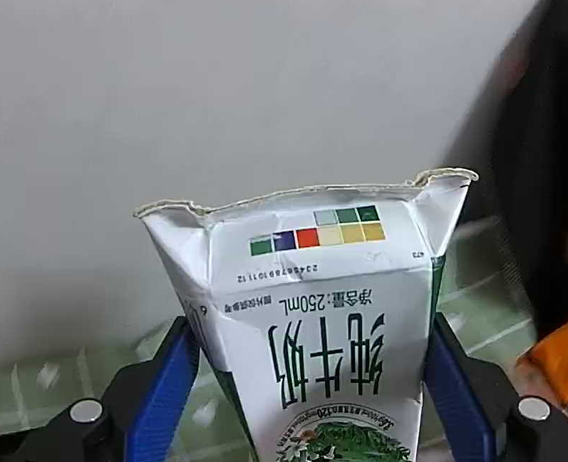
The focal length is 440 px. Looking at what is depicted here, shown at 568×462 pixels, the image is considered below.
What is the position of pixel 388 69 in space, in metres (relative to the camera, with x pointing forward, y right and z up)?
(0.222, 0.056, 0.087)

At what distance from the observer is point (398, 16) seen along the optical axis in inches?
7.90

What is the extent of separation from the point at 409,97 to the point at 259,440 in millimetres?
204

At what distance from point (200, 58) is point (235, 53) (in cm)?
1.6

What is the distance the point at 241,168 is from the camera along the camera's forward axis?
0.743 ft

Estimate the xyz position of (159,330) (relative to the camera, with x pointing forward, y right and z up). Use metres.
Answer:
(0.280, -0.083, -0.066)

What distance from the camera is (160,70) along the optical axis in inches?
6.77

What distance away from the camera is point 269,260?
98mm

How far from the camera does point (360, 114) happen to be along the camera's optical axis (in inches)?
9.30

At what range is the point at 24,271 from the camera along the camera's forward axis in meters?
0.205

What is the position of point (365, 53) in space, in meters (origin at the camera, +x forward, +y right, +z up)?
(0.209, 0.041, 0.090)

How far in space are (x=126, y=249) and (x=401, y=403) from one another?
0.169 metres

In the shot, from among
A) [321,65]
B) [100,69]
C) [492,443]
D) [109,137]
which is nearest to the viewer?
[492,443]

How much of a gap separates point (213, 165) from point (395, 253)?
140mm

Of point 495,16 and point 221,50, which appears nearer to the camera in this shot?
point 221,50

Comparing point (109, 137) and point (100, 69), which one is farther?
point (109, 137)

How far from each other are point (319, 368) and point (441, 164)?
0.233m

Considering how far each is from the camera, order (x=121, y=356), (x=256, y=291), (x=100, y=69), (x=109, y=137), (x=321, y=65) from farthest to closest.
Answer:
(x=121, y=356)
(x=321, y=65)
(x=109, y=137)
(x=100, y=69)
(x=256, y=291)

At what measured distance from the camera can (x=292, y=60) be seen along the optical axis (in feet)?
0.643

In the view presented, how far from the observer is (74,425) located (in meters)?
0.072

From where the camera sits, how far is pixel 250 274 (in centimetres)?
9.7

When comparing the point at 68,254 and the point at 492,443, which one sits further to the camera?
the point at 68,254

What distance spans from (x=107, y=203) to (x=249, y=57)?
0.097 m
